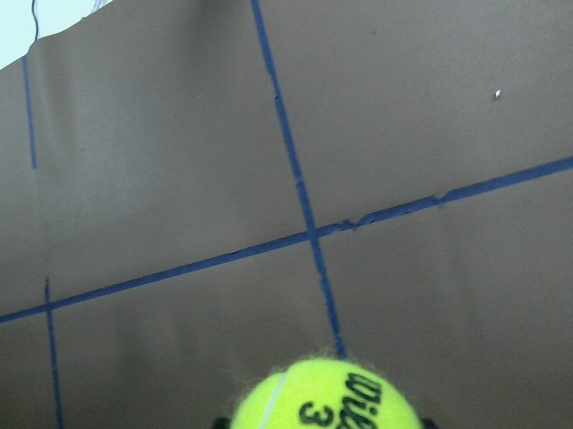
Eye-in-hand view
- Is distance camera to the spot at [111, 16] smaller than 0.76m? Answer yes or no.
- yes
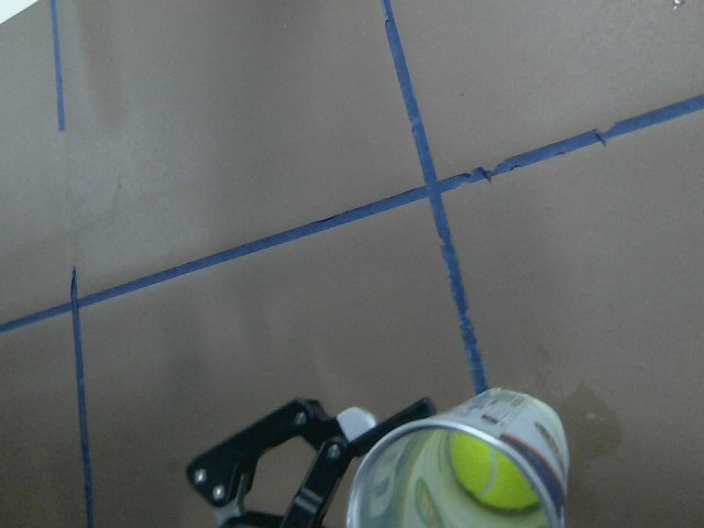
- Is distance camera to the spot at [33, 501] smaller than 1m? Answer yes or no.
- yes
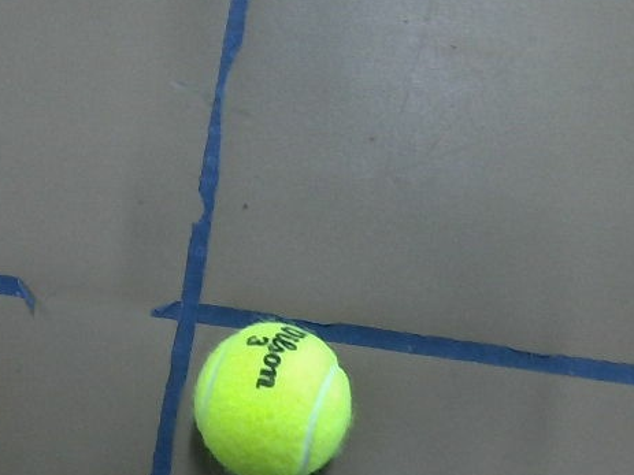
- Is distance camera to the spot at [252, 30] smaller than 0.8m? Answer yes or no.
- yes
